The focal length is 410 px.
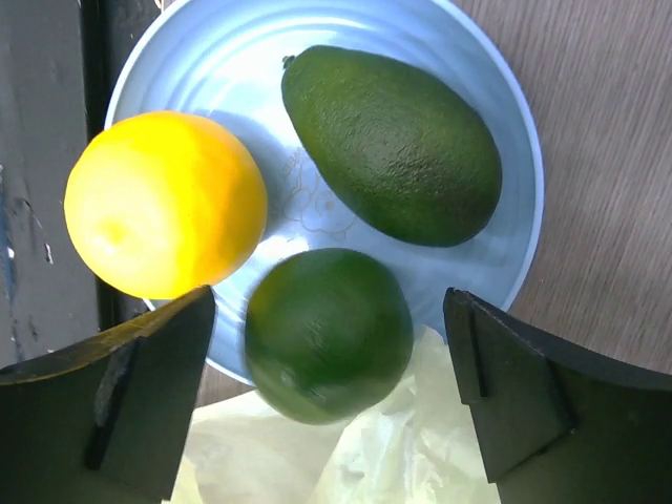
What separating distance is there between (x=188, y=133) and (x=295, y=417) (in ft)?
0.376

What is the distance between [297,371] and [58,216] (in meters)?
0.187

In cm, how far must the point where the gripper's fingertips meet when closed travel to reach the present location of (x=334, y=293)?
0.5

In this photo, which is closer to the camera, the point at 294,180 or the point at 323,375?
the point at 323,375

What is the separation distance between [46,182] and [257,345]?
0.174 meters

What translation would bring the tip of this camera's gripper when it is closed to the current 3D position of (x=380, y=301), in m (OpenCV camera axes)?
(0.018, 0.000, 0.001)

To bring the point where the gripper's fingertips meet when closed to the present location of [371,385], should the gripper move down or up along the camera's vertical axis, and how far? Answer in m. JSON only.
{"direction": "down", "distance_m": 0.031}

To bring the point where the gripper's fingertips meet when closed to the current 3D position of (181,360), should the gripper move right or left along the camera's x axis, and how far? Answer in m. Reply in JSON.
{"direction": "left", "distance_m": 0.043}

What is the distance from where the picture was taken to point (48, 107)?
8.50 inches

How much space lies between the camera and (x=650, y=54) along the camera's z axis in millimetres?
166

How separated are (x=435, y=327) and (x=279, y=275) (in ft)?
0.285

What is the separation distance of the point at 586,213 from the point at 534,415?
5.36 inches

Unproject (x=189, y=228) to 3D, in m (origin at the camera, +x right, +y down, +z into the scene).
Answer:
(-0.054, -0.008, 0.150)

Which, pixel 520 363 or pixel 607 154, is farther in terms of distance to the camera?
pixel 607 154

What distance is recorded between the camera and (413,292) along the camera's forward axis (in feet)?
0.673

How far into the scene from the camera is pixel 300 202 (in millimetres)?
203

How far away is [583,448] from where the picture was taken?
0.070 m

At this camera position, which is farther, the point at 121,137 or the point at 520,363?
the point at 121,137

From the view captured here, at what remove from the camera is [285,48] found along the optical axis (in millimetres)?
179

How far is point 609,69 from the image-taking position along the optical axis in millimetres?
170

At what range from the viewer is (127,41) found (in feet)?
0.677

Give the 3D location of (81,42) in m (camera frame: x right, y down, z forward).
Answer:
(-0.128, -0.105, 0.204)

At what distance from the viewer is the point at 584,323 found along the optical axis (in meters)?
0.205

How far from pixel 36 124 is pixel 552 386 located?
26.6 cm

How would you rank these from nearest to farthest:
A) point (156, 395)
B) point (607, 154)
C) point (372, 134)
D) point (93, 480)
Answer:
point (93, 480)
point (156, 395)
point (372, 134)
point (607, 154)

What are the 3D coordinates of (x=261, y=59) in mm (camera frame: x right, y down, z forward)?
(-34, -86, 183)

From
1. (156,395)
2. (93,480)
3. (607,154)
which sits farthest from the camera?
(607,154)
